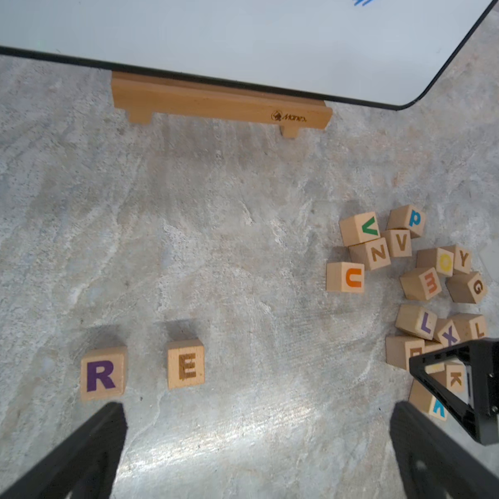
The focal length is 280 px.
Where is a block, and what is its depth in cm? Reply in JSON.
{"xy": [103, 364], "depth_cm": 21.1}
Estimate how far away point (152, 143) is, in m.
0.27
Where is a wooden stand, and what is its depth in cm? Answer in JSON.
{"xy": [145, 96], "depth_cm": 21.5}
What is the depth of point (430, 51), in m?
0.26
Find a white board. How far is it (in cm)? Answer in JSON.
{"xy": [350, 50], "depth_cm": 24.3}
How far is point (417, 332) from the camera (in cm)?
32.4
